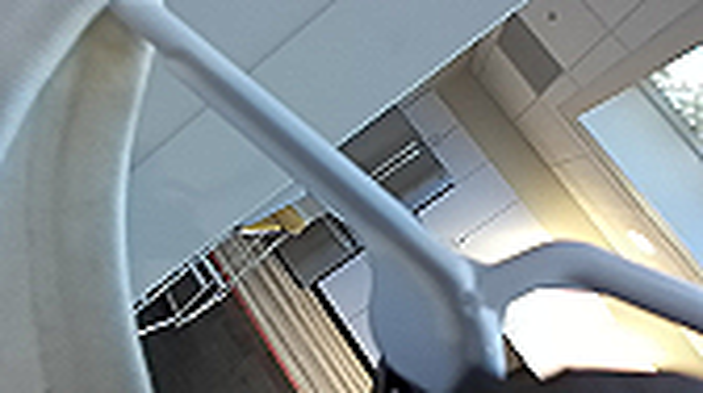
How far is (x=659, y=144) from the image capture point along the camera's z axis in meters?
2.896

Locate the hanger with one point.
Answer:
(420,261)
